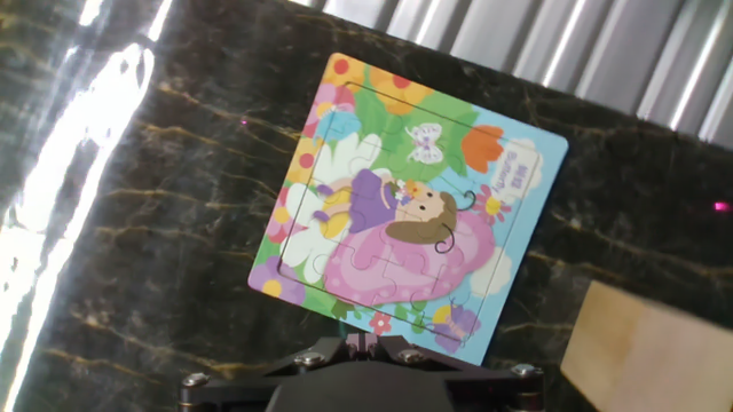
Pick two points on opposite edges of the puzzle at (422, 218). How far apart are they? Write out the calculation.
Real size ≈ 14.8 cm
Edges: (289, 168), (521, 256)
Size in pixels = √((521 - 289)² + (256 - 168)²) = 248 px
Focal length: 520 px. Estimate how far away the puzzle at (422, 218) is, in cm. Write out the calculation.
Distance = focal length × real size / size in pixels = 520 × 14.8 / 248 = 31.0 cm
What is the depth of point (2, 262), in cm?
31.5
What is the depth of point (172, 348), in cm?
31.5
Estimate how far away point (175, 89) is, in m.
0.309
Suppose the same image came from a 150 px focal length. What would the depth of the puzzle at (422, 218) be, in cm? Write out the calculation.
Distance = focal length × real size / size in pixels = 150 × 14.8 / 248 = 9.0 cm
